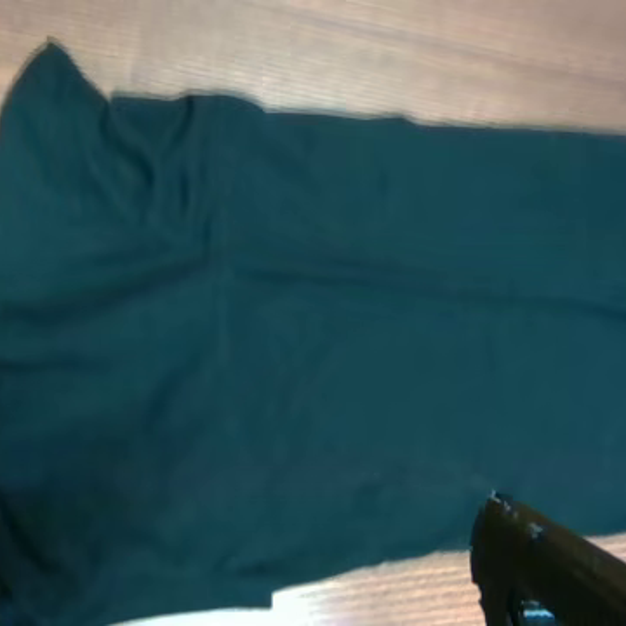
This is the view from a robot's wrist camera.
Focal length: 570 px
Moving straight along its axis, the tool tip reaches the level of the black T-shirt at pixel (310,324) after 30.0 centimeters.
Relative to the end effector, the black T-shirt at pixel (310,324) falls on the right.
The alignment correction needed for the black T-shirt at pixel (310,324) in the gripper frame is 5.3 centimeters right and 11.8 centimeters down.
